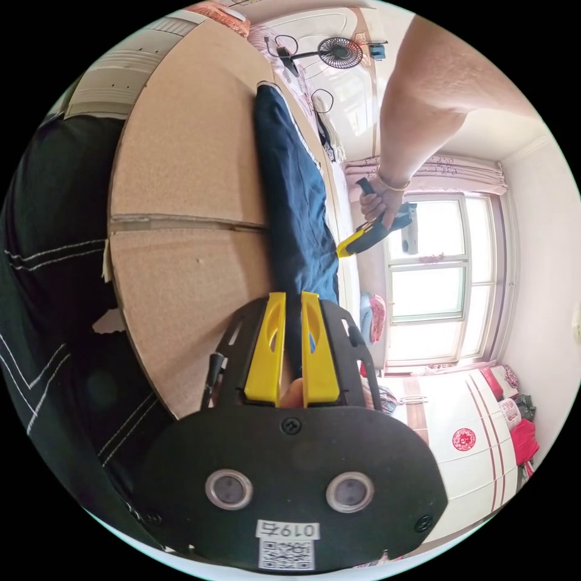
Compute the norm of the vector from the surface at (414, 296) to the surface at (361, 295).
1.34 m
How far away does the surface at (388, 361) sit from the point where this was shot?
3.79 m
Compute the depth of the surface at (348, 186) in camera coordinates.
2.78 m
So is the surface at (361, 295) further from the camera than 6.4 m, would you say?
no
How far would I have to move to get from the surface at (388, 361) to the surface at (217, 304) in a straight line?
4.76 m
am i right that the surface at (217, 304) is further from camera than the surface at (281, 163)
no
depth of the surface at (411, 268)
3.12 m
